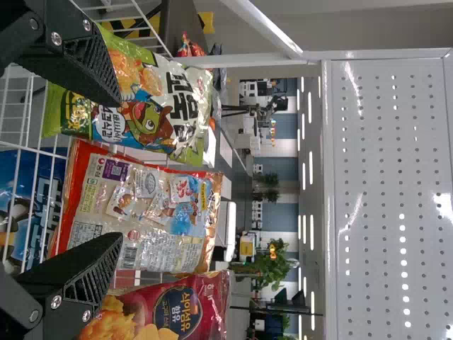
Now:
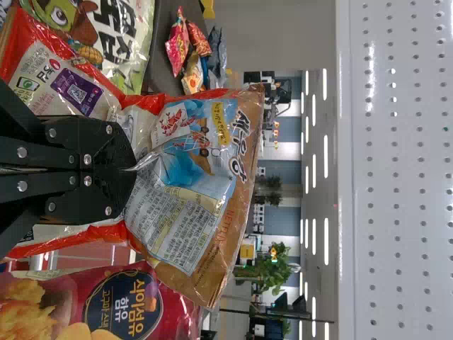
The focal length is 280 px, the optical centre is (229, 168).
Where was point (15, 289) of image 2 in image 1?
[104, 302]
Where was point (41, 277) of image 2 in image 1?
[116, 293]
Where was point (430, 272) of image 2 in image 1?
[388, 282]
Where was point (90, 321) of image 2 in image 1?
[158, 323]
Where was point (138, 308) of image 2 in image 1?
[186, 312]
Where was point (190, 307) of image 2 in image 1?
[219, 309]
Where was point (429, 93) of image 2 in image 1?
[388, 156]
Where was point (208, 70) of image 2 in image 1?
hidden
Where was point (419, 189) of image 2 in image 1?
[380, 225]
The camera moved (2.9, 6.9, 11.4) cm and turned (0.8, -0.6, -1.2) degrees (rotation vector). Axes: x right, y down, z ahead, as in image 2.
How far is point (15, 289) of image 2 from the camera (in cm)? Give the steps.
In image 1: (104, 302)
Lens distortion: small
Corrected for the turn = (104, 302) rotated by (-0.8, 0.6, 1.2) degrees = (104, 304)
Disparity in x = 104 − 15 = 89 px
Pixels from centre = 104 − 229 = -125 px
Depth = (focal length × move right − pixels from centre × move ahead) / disparity = (280 × 2.9 − (-125) × 11.4) / 89 = (812 − (-1425)) / 89 = 2237 / 89 = 25.1 cm
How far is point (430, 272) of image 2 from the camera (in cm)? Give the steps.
In image 1: (388, 282)
Lens distortion: small
Corrected for the turn = (388, 282) rotated by (-0.8, 0.6, 1.2) degrees = (390, 291)
Disparity in x = 390 − 430 = -40 px
Pixels from centre = 390 − 229 = 161 px
Depth = (focal length × move right − pixels from centre × move ahead) / disparity = (280 × 2.9 − 161 × 11.4) / (-40) = (812 − 1835.4) / (-40) = -1023.4 / (-40) = 25.6 cm
